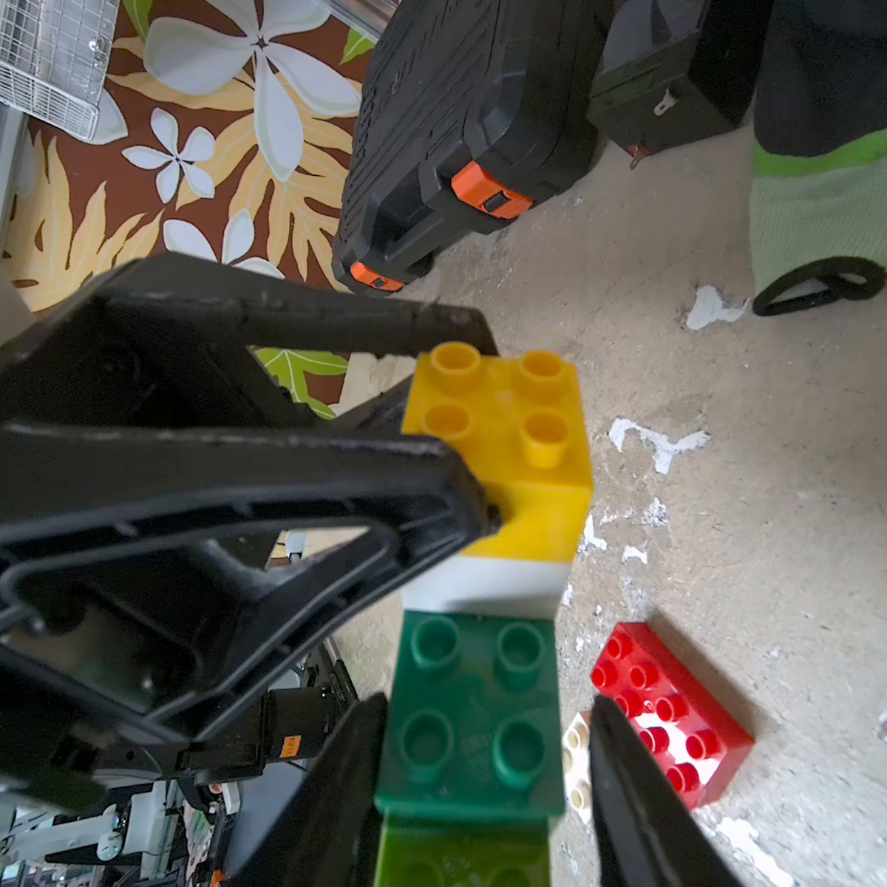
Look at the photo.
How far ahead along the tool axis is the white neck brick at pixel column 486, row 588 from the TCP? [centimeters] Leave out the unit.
1.0
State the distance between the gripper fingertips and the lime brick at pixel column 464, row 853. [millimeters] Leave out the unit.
19
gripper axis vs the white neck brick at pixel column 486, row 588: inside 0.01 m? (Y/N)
N
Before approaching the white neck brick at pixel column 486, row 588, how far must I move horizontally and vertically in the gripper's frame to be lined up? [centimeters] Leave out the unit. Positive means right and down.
[0.1, -2.3]
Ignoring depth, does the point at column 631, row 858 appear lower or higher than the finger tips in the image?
lower
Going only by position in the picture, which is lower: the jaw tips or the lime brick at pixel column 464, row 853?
the lime brick at pixel column 464, row 853
